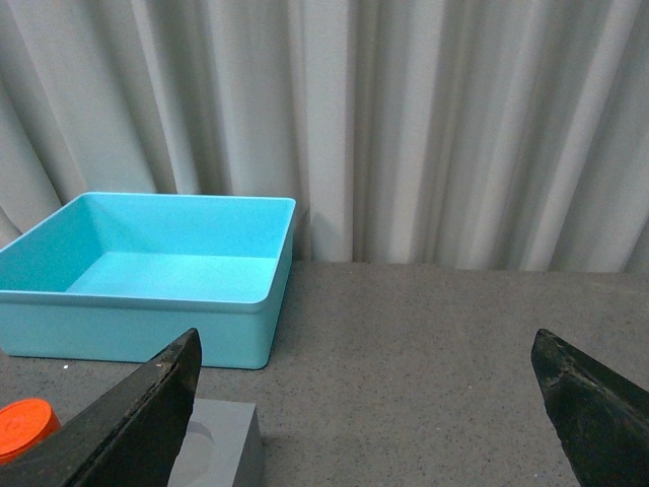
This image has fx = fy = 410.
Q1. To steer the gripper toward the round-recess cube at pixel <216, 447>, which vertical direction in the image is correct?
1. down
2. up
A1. 1.

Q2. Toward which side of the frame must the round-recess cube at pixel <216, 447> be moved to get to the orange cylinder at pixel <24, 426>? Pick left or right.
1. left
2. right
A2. 1.

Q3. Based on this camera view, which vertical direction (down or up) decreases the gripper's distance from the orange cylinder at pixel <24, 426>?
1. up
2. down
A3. 2.

